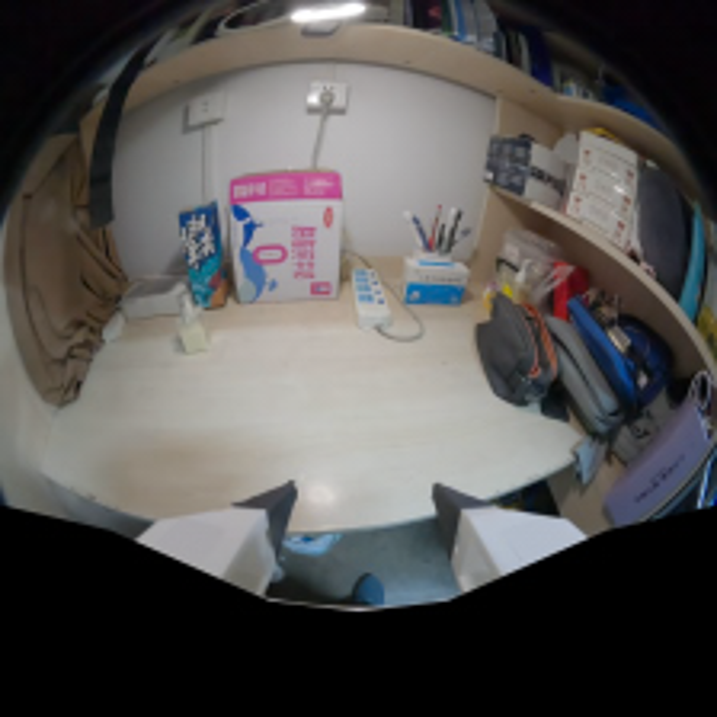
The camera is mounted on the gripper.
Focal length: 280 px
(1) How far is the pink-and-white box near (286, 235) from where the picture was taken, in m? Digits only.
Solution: 0.489
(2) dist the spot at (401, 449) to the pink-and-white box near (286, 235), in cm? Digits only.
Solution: 43.1
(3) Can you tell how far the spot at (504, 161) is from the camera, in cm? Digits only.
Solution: 44.7
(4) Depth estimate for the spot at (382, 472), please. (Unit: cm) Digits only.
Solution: 32.3
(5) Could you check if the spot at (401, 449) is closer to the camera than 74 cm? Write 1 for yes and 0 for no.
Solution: 1
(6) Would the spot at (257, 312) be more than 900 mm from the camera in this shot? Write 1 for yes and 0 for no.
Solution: 0
